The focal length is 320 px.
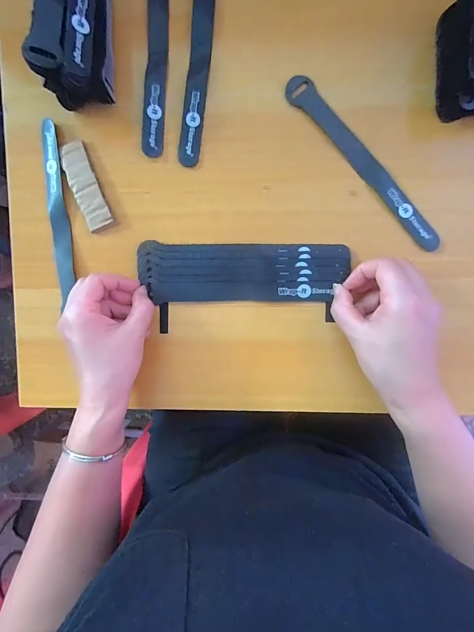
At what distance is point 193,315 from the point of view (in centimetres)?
31.6

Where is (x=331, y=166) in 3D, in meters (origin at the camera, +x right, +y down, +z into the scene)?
(0.087, -0.138, 0.300)

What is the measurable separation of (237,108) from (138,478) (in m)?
0.428

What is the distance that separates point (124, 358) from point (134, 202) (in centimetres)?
15.3

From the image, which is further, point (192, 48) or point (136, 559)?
point (192, 48)

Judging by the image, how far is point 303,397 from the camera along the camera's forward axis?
0.974 ft

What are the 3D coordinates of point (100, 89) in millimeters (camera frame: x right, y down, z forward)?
(-122, -203, 290)

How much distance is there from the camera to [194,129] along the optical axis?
312 mm

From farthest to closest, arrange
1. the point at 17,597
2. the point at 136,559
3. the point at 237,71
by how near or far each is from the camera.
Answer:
the point at 237,71, the point at 17,597, the point at 136,559

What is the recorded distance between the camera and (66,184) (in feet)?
1.056

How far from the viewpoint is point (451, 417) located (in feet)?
0.831

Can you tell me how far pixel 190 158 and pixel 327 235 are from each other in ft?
0.494

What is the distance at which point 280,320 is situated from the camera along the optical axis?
30.6 centimetres

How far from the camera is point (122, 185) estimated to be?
12.60 inches

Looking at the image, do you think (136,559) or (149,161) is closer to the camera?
(136,559)

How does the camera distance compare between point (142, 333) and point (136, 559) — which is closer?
point (136, 559)

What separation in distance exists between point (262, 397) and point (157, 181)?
0.230m

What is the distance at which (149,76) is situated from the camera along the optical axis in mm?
314

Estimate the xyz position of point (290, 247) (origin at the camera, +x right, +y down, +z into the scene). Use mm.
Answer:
(50, -64, 305)

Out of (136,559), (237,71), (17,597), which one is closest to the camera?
(136,559)

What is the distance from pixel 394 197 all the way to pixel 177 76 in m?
0.238

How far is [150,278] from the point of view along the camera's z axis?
0.314 metres

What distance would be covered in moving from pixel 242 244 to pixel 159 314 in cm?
10.6
